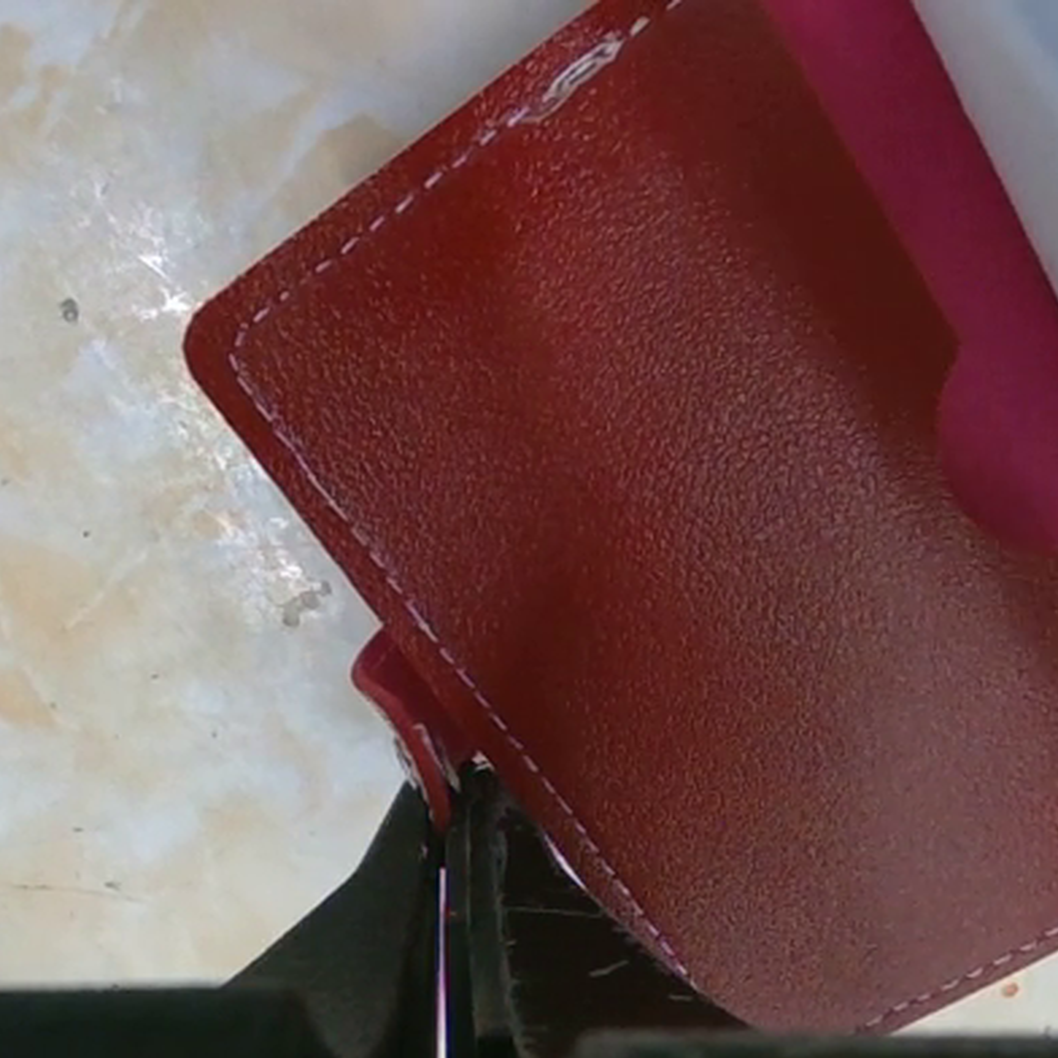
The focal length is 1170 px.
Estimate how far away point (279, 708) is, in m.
0.16
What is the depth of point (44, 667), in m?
0.16
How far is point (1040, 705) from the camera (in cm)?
13.1
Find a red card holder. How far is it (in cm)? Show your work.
Position in the image: (576, 365)
Edge pixels: (474, 743), (940, 397)
Size in pixels = √((940 - 474)² + (743 - 397)²) = 580 px
Physical size ≈ 6.3 cm
Depth = focal length · physical size / size in pixels = 1170 · 6.3 / 580 = 12.7 cm
